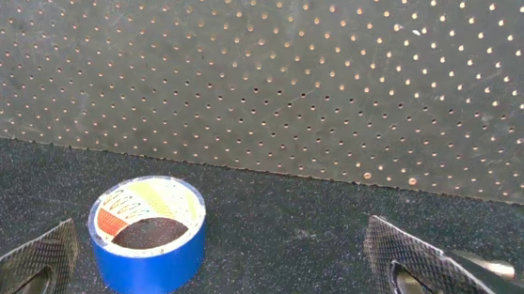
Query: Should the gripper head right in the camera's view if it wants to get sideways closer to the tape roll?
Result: no
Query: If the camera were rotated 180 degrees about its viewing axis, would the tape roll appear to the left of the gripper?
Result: no
